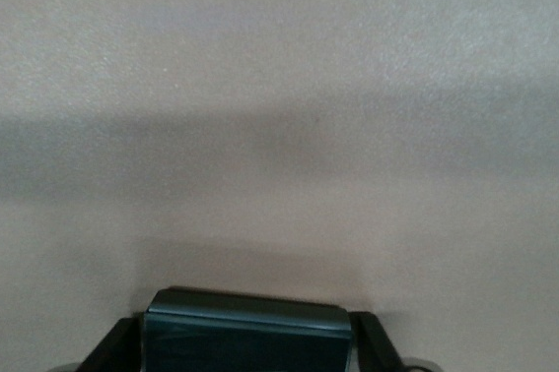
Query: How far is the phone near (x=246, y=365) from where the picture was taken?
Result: 12.7cm.
